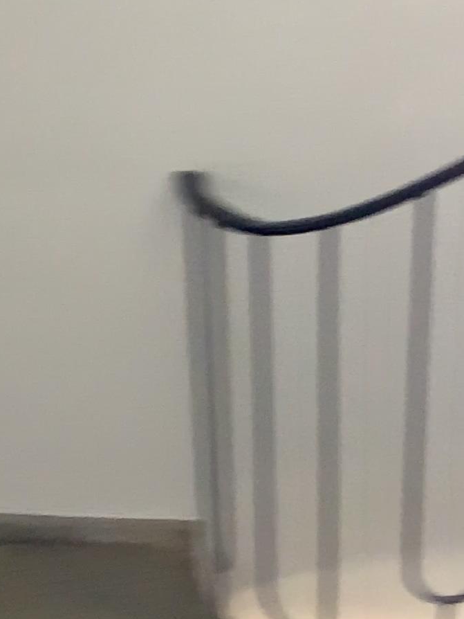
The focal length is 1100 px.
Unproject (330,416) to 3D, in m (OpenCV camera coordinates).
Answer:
(0.21, 0.23, 2.36)

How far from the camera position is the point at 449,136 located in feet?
6.83

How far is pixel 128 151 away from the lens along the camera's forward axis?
2.15 metres

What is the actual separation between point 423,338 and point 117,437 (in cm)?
70

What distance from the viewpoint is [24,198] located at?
2.21 meters

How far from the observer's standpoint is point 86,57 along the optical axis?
2.08 metres

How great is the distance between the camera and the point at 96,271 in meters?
2.27

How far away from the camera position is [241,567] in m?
2.55

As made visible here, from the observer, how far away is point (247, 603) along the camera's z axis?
259 centimetres

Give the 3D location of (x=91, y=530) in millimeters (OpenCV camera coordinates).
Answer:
(-321, 504, 2543)

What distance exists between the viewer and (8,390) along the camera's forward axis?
2.40m

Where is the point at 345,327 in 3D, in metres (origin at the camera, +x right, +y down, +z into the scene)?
(0.23, 0.04, 2.28)

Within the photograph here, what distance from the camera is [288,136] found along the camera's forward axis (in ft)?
6.92
